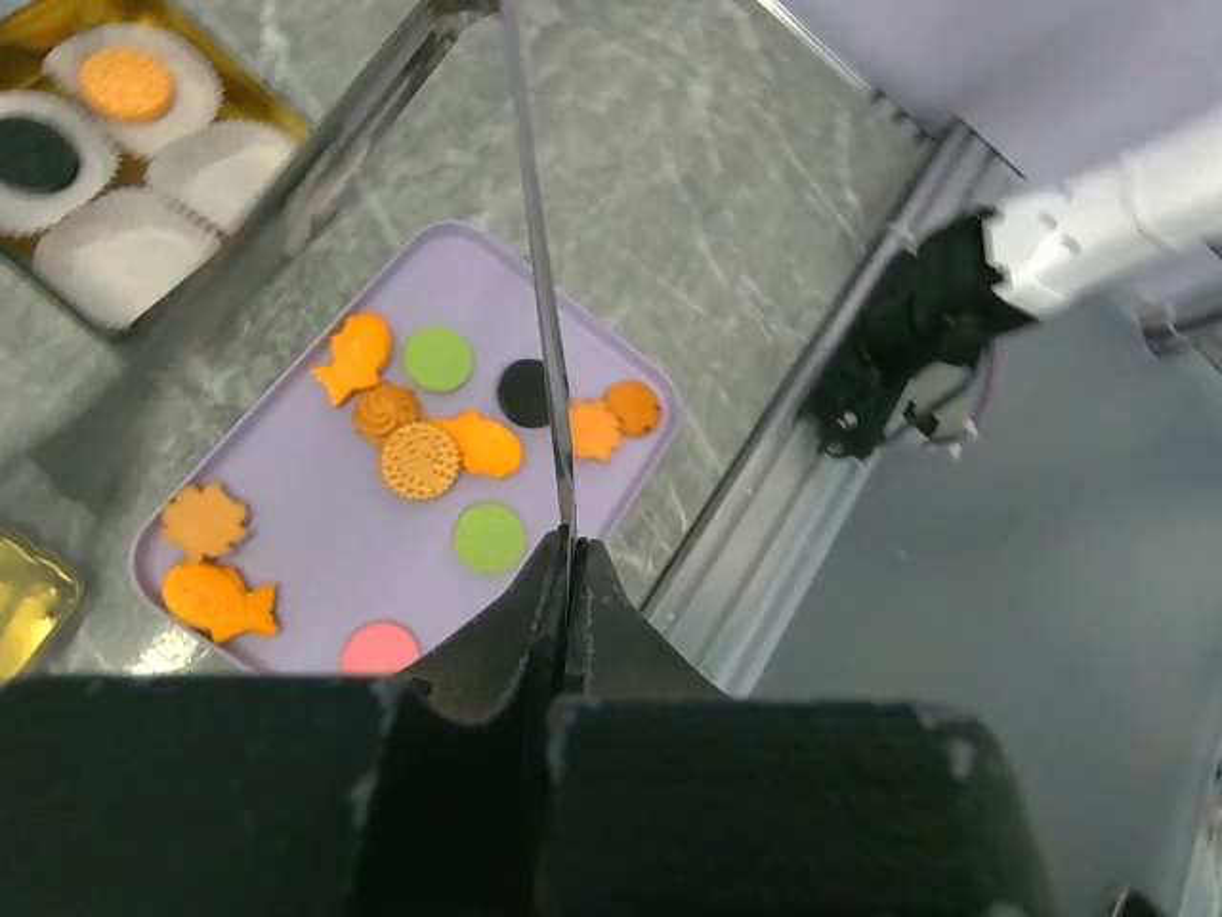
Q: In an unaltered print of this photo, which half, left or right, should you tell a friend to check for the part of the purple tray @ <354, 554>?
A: Left.
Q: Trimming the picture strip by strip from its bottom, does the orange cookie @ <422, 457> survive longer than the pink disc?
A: Yes.
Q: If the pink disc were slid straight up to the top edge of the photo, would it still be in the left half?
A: Yes.
